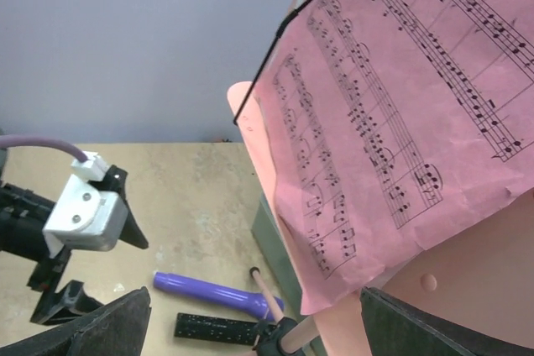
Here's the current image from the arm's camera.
* **L/R of the curled pink sheet at pixel (433,100) w.r.t. gripper:** Right
* **the curled pink sheet at pixel (433,100) camera distance:** 157 millimeters
